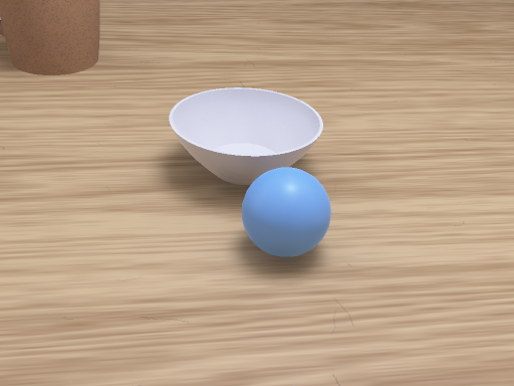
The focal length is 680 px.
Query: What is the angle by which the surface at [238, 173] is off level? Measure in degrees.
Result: 50
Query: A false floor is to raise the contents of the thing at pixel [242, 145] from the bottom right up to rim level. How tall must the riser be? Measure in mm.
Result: 27
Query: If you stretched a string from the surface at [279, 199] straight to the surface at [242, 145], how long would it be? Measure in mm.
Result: 114
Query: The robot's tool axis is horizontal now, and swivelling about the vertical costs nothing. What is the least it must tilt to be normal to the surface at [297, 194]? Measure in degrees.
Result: 55
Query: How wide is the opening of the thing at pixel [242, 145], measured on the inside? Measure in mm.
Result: 83
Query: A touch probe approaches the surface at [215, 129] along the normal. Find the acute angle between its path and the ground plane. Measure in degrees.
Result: 41
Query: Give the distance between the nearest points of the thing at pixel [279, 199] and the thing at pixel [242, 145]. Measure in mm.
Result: 16
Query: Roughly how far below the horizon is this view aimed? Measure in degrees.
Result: 32
